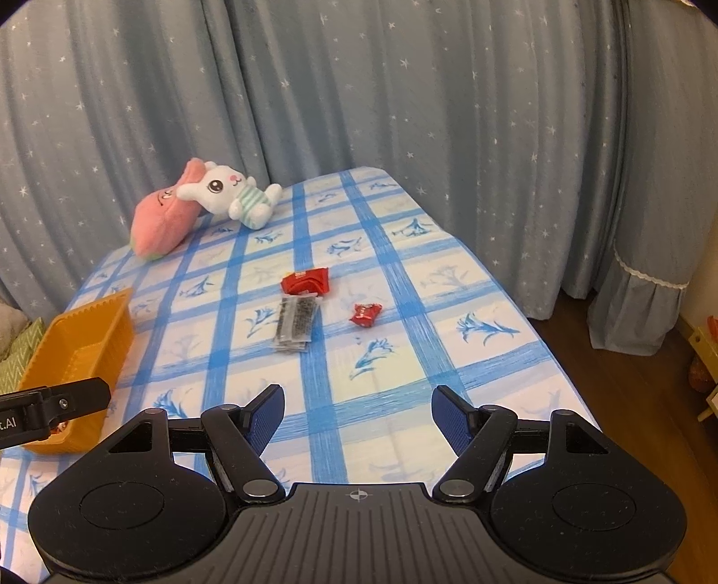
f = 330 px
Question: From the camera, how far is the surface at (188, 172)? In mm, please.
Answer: 545 mm

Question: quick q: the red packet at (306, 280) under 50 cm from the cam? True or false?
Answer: True

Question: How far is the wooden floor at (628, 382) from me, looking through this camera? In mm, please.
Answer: 944 mm

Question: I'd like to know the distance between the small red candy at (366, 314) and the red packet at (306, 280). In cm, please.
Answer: 10 cm

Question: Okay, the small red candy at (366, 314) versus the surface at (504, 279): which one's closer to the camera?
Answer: The small red candy at (366, 314)

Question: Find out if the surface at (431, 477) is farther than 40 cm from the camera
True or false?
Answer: False

